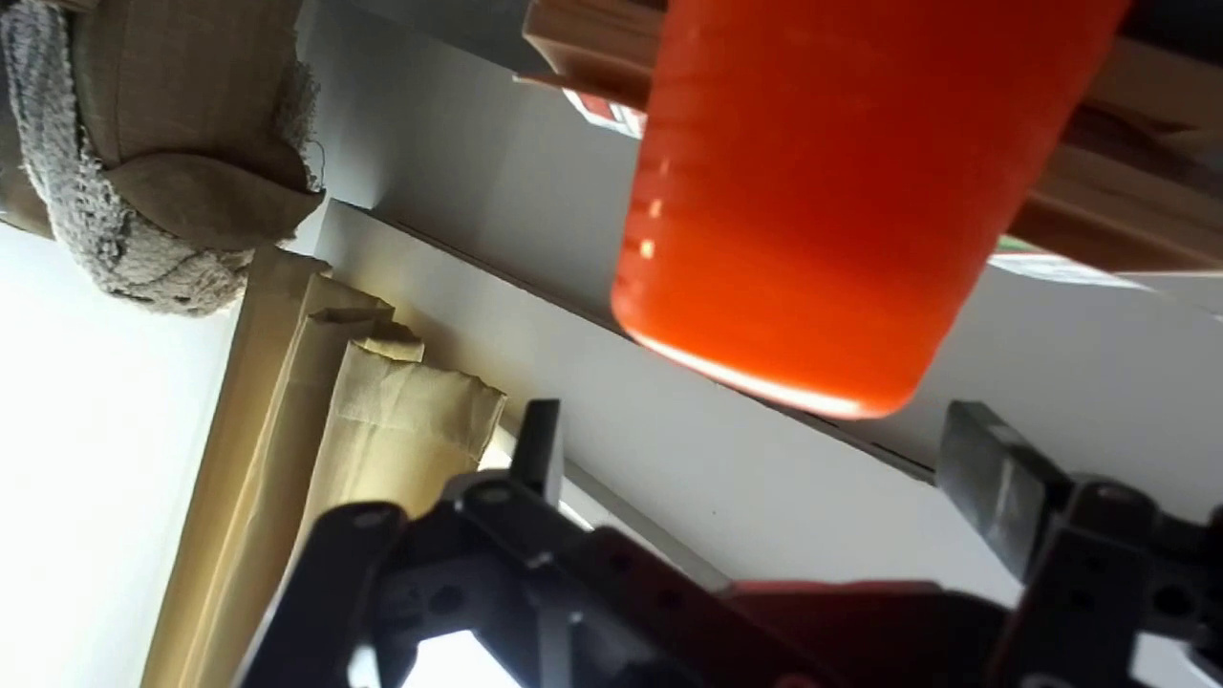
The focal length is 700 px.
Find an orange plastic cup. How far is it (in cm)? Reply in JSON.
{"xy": [860, 118], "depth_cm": 11.1}
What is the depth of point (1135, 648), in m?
0.07
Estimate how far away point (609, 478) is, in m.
0.67
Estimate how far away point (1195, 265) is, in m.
0.17
